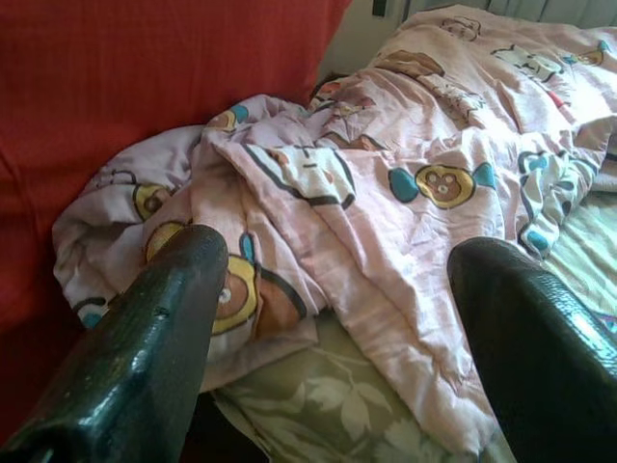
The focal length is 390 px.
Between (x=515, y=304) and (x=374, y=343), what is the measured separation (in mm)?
360

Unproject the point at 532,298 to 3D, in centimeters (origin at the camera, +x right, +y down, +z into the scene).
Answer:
(3.9, 1.2, 6.8)

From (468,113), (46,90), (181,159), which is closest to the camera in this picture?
(46,90)

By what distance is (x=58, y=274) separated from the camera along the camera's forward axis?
454mm

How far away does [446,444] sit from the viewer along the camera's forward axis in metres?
0.361

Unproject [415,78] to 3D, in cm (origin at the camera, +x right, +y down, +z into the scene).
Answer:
(24.2, -35.7, 90.2)

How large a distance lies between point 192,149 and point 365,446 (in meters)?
0.435

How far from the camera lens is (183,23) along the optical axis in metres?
0.441

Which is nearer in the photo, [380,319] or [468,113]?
[380,319]

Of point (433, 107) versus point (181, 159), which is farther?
point (433, 107)

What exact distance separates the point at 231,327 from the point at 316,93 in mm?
787

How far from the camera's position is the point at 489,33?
3.804 ft

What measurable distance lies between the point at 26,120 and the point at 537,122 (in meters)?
0.826

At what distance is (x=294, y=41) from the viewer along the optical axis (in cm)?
67.5

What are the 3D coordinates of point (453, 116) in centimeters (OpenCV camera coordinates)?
(28.5, -23.3, 78.0)

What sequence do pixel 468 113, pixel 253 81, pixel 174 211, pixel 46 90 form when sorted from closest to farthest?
pixel 46 90
pixel 174 211
pixel 253 81
pixel 468 113

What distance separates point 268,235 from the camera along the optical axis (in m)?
0.417

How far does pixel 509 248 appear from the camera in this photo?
8.9 cm

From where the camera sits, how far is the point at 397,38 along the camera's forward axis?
117.8 centimetres

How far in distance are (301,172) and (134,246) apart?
21.3cm

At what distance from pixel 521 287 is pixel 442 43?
3.916ft

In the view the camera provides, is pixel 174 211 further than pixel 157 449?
Yes

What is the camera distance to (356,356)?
423mm
